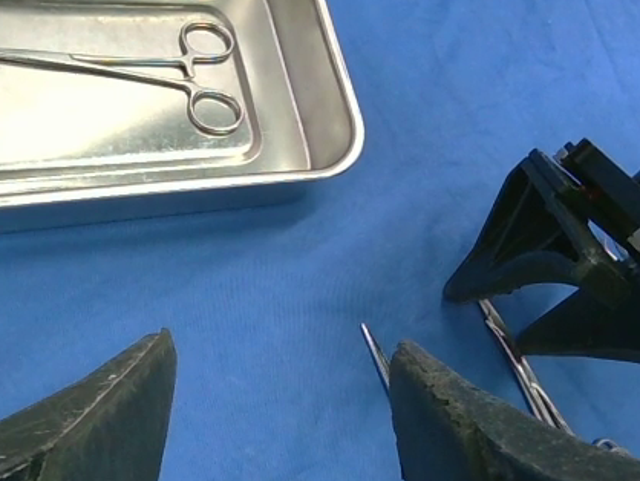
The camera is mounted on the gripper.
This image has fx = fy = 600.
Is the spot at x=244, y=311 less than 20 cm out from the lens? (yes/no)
no

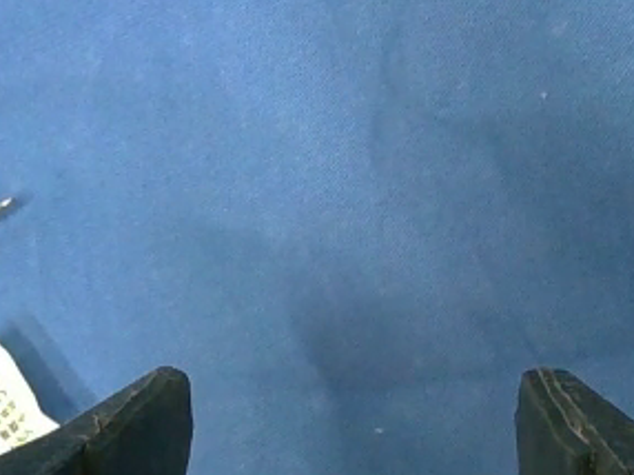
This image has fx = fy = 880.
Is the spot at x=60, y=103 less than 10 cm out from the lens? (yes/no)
no

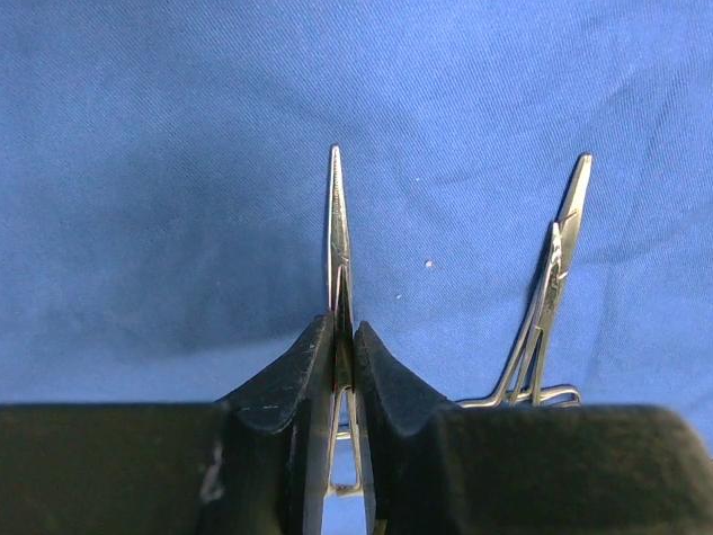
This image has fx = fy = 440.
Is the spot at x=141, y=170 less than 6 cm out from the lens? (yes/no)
no

